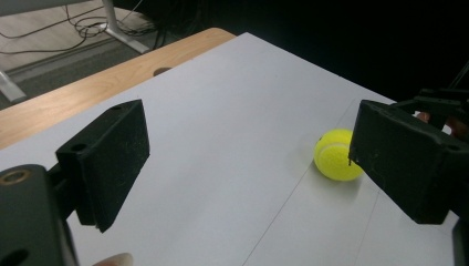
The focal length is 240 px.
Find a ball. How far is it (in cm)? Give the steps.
Position in the image: (336, 155)
Edges: (329, 131), (341, 180)
Size in the image = sqrt((341 - 329)^2 + (180 - 131)^2) = 50 px
Actual size ≈ 6.3 cm
Depth = focal length * actual size / size in the image = 240 * 6.3 / 50 = 30.2 cm
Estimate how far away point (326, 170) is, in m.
0.299
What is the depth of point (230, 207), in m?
0.276
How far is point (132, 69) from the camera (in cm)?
46.9
